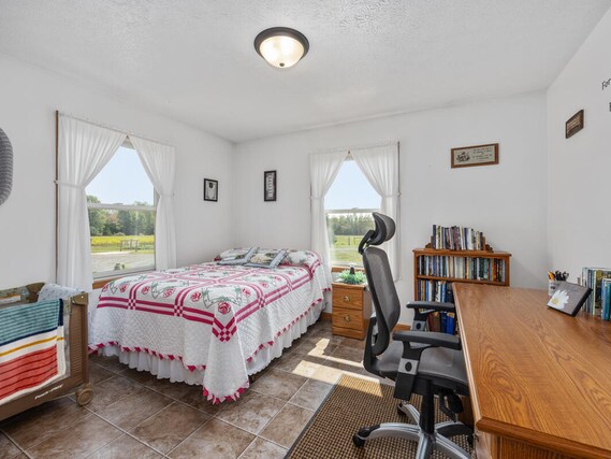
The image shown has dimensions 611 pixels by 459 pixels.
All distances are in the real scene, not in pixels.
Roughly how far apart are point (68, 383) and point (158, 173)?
2.22 metres

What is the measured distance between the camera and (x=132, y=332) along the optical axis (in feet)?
7.56

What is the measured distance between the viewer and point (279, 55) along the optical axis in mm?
2010

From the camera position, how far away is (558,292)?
1.69 m

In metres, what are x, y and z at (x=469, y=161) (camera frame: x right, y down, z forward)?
(1.79, -0.74, 3.17)

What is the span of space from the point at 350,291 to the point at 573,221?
6.58 feet

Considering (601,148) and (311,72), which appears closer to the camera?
(601,148)

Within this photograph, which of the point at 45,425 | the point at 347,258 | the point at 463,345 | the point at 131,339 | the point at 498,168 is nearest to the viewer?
the point at 463,345

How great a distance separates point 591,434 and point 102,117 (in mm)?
3768

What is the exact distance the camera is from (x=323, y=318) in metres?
3.88

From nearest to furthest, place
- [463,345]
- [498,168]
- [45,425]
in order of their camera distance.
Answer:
[463,345] < [45,425] < [498,168]

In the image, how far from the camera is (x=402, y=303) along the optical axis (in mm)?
3524

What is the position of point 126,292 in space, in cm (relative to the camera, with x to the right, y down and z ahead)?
(-151, 53, 236)

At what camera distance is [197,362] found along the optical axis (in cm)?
202

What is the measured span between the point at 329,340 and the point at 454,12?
3.00 meters

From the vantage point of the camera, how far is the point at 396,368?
144cm

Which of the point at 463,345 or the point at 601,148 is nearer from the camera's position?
the point at 463,345

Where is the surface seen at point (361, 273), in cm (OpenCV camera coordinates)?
(68, 54, 355)

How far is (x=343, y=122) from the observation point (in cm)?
373

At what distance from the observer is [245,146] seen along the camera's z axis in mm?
4461

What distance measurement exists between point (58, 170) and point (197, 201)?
5.22 ft

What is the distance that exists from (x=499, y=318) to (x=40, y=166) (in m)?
3.50

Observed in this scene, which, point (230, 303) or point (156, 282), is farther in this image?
point (156, 282)
